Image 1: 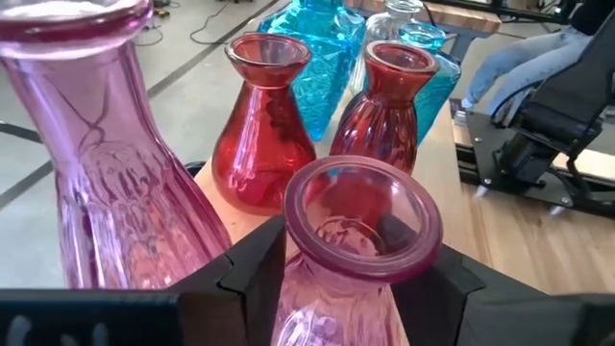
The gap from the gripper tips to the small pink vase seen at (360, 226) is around 2.1 centimetres.
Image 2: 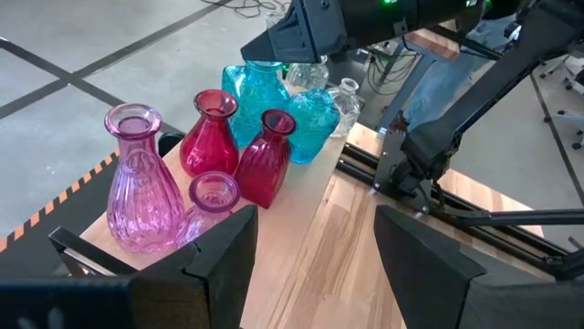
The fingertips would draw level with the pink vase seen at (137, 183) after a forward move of 11.6 centimetres.
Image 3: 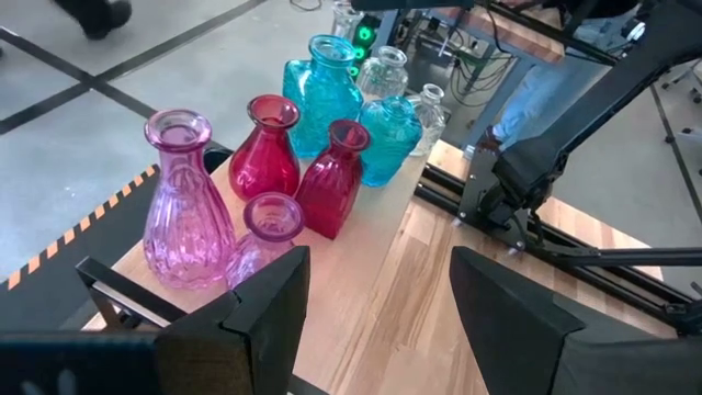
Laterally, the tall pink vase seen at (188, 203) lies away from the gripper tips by 11.9 centimetres to the left.
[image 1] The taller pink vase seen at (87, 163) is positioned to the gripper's left.
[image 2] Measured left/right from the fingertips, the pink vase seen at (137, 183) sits 13.4 centimetres to the left.
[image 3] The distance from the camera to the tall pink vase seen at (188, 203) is 23.2 centimetres.
